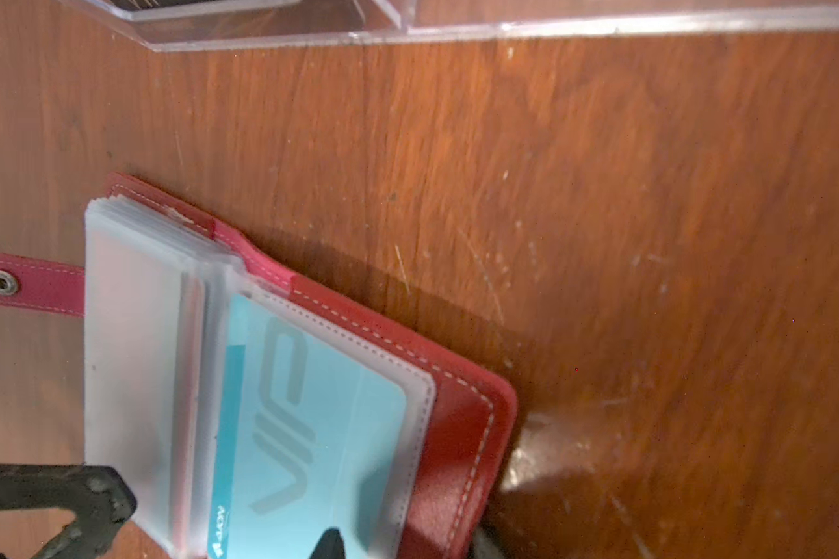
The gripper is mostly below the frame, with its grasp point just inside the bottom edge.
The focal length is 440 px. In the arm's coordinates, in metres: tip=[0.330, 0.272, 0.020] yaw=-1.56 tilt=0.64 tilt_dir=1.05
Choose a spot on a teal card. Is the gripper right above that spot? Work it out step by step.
Teal card: at (307, 437)
Going straight down, the gripper lands at: (411, 542)
Gap right in the image ≈ -0.028 m
Gap up in the image ≈ 0.017 m
Image right, in the arm's axes = (cos(yaw), sin(yaw)) = (cos(-1.56), sin(-1.56)) = (0.011, -1.000)
Image up, in the arm's axes = (-sin(yaw), cos(yaw)) = (1.000, 0.011)
Move = gap right * image right + gap up * image up = -0.028 * (0.011, -1.000) + 0.017 * (1.000, 0.011) = (0.017, 0.028) m
Target = tip + move = (0.330, 0.272) + (0.017, 0.028) = (0.347, 0.300) m
Distance to move = sqrt(0.017^2 + 0.028^2) = 0.033 m
Lined up (within 0.02 m)? 0.033 >= 0.02, so no
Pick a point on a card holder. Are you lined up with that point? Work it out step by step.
Card holder: at (460, 444)
Going straight down, the gripper lands at: (411, 542)
Gap right in the image ≈ 0.010 m
Gap up in the image ≈ 0.024 m
Image right, in the arm's axes = (cos(yaw), sin(yaw)) = (cos(-1.56), sin(-1.56)) = (0.011, -1.000)
Image up, in the arm's axes = (-sin(yaw), cos(yaw)) = (1.000, 0.011)
Move = gap right * image right + gap up * image up = 0.010 * (0.011, -1.000) + 0.024 * (1.000, 0.011) = (0.024, -0.010) m
Target = tip + move = (0.330, 0.272) + (0.024, -0.010) = (0.354, 0.262) m
Distance to move = sqrt(0.024^2 + (-0.010)^2) = 0.026 m
Lined up (within 0.02 m)? 0.026 >= 0.02, so no
